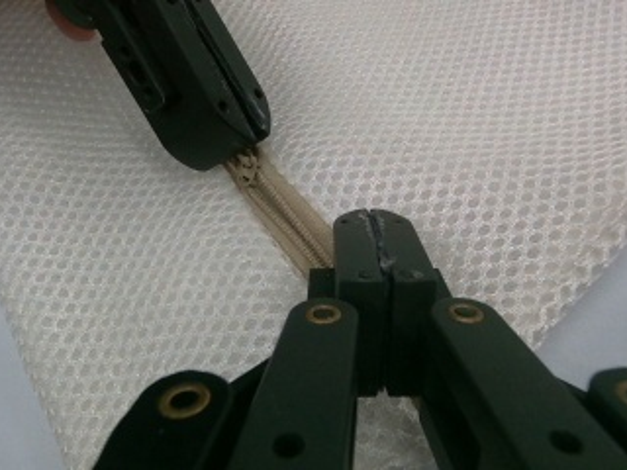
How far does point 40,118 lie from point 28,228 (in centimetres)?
5.0

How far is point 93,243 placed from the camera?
0.109 metres

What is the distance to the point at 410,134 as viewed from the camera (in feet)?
0.428

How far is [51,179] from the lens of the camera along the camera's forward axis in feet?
0.448

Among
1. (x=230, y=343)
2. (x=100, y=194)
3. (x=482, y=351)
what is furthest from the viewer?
(x=100, y=194)

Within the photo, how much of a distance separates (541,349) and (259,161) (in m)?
0.092

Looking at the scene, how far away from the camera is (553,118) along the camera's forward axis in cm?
12.5

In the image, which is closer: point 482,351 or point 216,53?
point 482,351

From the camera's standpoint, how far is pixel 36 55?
0.151m

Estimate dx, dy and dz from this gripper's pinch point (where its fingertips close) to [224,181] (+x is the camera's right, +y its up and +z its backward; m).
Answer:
(-0.044, 0.023, -0.020)

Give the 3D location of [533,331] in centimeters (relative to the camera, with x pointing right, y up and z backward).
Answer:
(4.4, -1.9, -8.1)

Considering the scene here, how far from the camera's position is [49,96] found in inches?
5.88

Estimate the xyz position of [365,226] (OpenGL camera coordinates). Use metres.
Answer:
(0.011, 0.002, -0.092)

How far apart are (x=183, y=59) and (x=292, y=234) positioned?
49 millimetres

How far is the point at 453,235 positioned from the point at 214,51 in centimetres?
7.7

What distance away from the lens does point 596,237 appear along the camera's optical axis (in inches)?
3.38

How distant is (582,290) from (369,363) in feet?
0.167

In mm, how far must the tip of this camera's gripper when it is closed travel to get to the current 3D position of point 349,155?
35

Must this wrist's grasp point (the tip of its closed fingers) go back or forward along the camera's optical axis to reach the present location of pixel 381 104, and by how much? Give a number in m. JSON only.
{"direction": "forward", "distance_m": 0.028}

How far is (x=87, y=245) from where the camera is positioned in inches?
4.28

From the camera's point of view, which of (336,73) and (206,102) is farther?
(336,73)

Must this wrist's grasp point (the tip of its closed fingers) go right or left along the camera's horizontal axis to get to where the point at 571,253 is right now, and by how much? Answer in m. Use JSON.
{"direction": "right", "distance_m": 0.038}

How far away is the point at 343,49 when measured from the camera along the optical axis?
15.6 centimetres

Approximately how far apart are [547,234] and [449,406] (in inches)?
1.84

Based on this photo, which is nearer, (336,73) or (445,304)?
(445,304)

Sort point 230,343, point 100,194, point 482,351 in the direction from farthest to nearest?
1. point 100,194
2. point 230,343
3. point 482,351

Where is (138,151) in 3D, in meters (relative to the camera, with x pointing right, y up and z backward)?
(-0.056, 0.027, -0.140)
